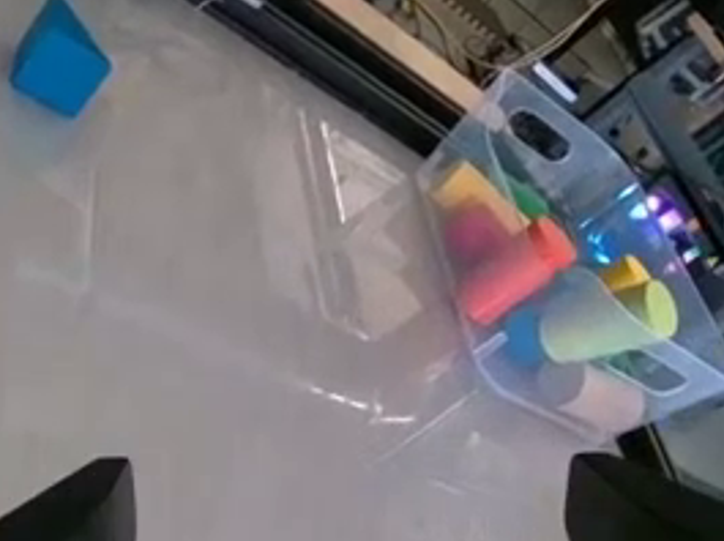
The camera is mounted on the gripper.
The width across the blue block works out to 3 cm.
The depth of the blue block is 34 cm.
